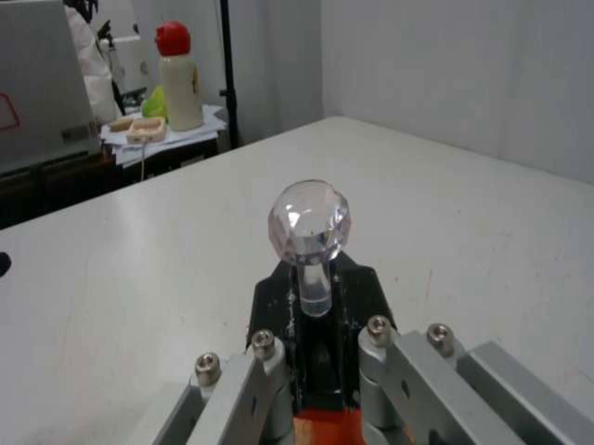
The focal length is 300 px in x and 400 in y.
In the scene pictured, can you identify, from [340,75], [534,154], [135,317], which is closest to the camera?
[135,317]

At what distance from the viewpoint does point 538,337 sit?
178mm

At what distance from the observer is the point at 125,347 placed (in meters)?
0.200

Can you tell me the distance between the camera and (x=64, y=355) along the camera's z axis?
7.83 inches

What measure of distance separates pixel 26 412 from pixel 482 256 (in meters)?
0.314

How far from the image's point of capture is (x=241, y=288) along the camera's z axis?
231 mm

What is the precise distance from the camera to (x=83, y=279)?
255mm

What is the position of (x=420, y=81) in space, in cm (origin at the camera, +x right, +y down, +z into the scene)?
(16.5, -14.4, 40.1)

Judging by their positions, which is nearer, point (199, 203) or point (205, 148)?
point (199, 203)

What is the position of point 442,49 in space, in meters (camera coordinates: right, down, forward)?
(0.179, -0.162, 0.367)

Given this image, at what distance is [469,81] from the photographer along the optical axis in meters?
0.351

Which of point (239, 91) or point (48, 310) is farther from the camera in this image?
point (239, 91)

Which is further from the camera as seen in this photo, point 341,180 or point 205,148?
point 205,148

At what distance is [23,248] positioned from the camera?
0.298 m

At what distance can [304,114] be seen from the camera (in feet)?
2.242

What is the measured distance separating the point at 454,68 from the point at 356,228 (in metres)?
0.216

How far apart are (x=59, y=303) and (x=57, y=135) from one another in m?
0.452

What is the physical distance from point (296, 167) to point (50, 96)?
489 mm

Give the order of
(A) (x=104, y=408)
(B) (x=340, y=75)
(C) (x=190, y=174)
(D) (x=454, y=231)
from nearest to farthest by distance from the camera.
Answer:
(A) (x=104, y=408) → (D) (x=454, y=231) → (C) (x=190, y=174) → (B) (x=340, y=75)

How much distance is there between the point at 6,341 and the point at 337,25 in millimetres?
502

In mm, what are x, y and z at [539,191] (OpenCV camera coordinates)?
(241, -25, 295)

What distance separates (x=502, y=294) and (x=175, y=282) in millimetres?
244

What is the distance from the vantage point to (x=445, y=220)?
10.75 inches
